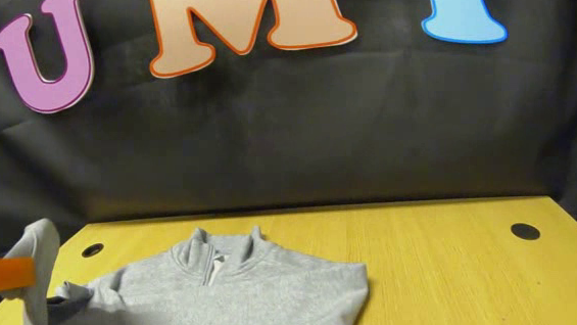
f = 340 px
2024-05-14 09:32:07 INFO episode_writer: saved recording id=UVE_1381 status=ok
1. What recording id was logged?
The logged recording id is UVE_1381.
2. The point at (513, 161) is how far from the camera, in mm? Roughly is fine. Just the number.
556
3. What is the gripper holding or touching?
It appears to be touching or holding the grey garment near its left side, though the contact isn't fully clear.
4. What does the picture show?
A grey high-collared garment lies on a yellow wooden table in front of a black backdrop with large colourful letters, with a grey and orange object at the left edge.
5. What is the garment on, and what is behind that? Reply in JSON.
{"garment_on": "yellow wooden table", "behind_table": "black backdrop with colourful letters"}
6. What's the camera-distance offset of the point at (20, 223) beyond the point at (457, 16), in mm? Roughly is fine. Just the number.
93
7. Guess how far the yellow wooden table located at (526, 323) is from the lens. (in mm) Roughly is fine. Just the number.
269
